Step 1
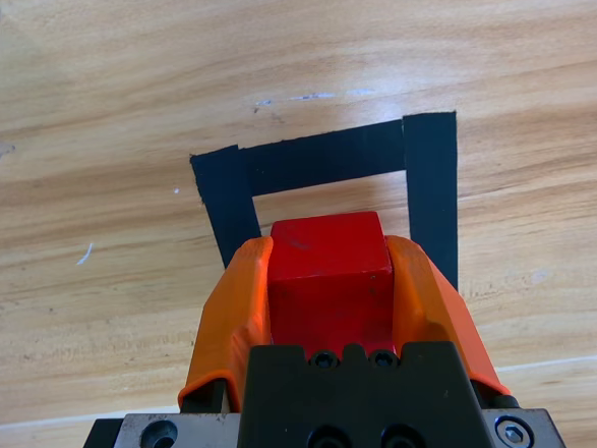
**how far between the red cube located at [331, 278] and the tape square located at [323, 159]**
56 millimeters

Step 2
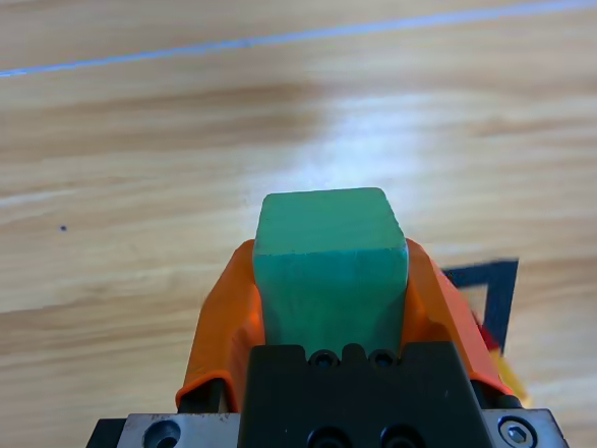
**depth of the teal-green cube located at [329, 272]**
109 millimeters

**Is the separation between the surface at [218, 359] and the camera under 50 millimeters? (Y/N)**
N

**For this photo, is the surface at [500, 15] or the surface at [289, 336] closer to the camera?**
The surface at [289, 336]

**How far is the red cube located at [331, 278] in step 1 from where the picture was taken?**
118 millimeters

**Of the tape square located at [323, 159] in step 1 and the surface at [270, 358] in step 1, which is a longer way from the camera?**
The tape square located at [323, 159] in step 1

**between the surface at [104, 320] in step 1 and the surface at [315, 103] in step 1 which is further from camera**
The surface at [104, 320] in step 1

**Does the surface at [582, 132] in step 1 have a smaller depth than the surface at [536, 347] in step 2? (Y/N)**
Y

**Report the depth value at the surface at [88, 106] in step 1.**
150 millimeters

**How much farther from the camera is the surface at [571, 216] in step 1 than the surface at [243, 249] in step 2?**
33 millimeters

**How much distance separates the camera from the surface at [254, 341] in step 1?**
99 millimeters

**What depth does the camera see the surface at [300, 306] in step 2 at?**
114 millimeters

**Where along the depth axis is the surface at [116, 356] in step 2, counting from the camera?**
288 millimeters

